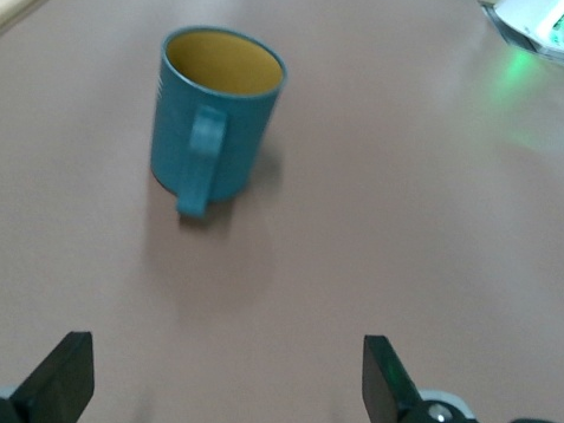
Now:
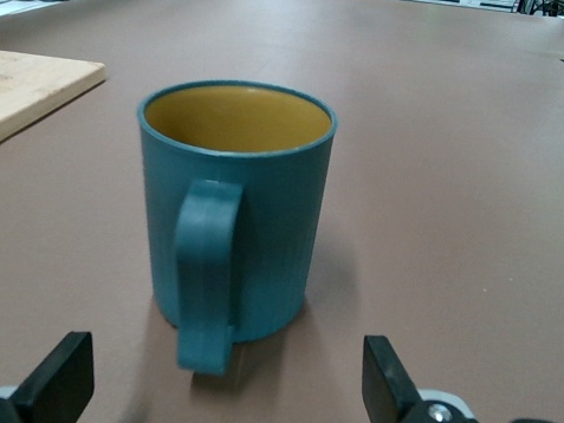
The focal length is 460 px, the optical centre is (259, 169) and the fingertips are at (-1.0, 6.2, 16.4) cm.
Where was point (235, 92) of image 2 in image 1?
[224, 38]
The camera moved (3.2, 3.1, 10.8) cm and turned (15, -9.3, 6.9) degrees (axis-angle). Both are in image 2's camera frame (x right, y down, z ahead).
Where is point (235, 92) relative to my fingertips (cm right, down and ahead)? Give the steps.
Match in image 1: (224, 38)
Lens distortion: small
Corrected for the turn = (224, 38) rotated by (-15, 9.3, -6.9) degrees = (291, 162)
Disparity in y = 162 - 92 = 70 px
Pixels from centre = 162 - 169 = -7 px
Depth = (focal length * move down - pixels from centre * move ahead) / disparity = (460 * 3.1 - (-7) * 10.8) / 70 = (1426 - (-75.6)) / 70 = 1501.6 / 70 = 21.5 cm
Right of the camera = (x - centre x) * depth / focal length = (235 - 259) * 21.5 / 460 = -1.1 cm
Down from the camera = (y - centre y) * depth / focal length = (92 - 169) * 21.5 / 460 = -3.6 cm
Offset = (right, down, depth) - fingertips = (-1.1, -3.6, 21.5) - (-1.0, 6.2, 16.4) = (-0.1, -9.8, 5.1) cm
Would the fingertips close on that exact spot? no
